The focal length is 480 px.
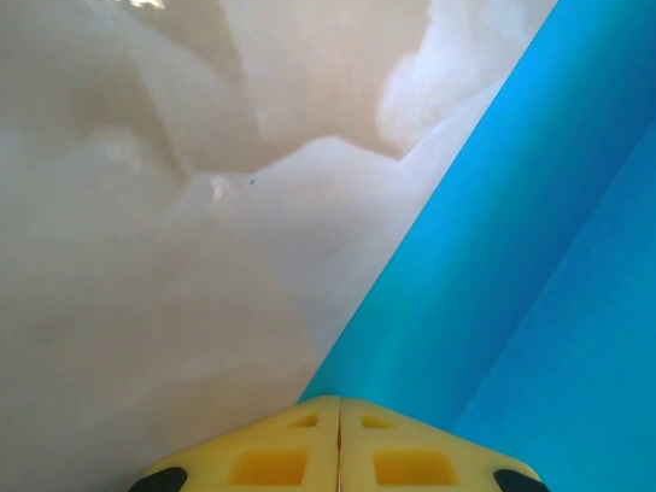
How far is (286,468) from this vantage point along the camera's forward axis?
71mm

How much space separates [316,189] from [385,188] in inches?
0.55

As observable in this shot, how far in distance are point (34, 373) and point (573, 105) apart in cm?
10.3

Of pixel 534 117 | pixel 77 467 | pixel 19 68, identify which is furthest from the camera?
pixel 534 117

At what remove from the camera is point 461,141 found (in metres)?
0.080

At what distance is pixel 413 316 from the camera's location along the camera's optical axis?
0.312ft

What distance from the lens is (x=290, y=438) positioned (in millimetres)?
73

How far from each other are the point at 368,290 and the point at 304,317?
1.4cm

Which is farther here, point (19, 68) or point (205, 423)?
point (205, 423)

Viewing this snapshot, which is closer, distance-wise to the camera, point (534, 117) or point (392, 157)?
point (392, 157)

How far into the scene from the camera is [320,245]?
2.71 inches

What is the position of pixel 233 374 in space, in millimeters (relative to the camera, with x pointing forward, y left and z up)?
(70, 14, -19)

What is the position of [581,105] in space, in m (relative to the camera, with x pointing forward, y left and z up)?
(0.098, -0.054, 0.030)

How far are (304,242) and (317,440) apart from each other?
0.100 ft

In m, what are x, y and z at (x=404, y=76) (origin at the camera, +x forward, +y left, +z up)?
(0.064, -0.010, 0.023)

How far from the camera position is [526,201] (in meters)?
0.102

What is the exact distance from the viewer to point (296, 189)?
6.0cm

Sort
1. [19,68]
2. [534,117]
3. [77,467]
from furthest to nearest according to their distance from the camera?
[534,117], [77,467], [19,68]

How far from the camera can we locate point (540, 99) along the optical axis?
89mm

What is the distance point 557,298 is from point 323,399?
7.2 centimetres

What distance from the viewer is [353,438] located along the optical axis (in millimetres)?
73

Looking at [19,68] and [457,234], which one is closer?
[19,68]
